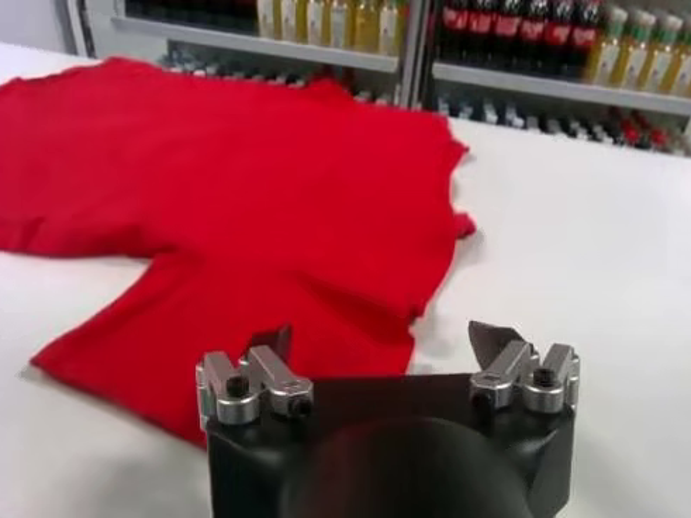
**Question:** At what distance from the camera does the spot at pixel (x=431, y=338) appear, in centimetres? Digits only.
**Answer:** 27.1

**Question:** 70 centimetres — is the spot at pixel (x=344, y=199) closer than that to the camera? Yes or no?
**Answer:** yes

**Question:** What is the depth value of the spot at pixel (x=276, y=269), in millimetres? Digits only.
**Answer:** 315

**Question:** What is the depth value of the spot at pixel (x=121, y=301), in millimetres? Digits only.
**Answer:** 281

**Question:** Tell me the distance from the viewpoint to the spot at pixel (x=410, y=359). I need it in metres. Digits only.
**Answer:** 0.255

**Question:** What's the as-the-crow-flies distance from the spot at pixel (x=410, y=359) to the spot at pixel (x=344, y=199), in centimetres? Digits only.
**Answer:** 19.0

